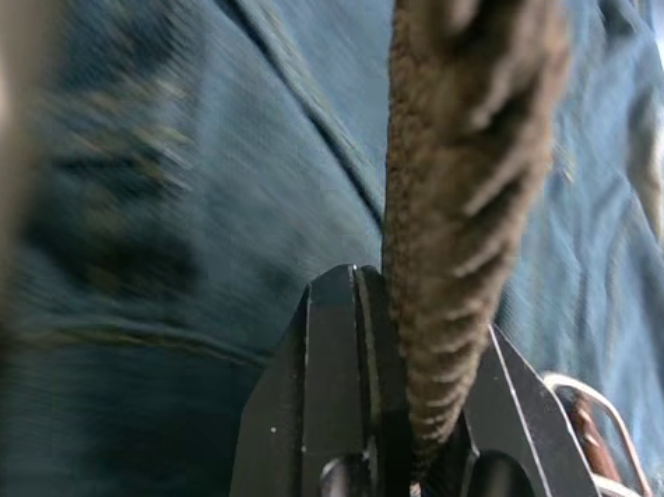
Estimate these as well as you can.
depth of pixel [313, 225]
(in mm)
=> It's 113mm away.
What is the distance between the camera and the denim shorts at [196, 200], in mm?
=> Approximately 93mm.
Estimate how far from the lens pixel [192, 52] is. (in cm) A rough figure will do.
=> Pixel [192, 52] sits about 10cm away.
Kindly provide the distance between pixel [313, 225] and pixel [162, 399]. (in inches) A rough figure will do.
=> I'd say 2in.
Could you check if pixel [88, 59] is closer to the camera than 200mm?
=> Yes
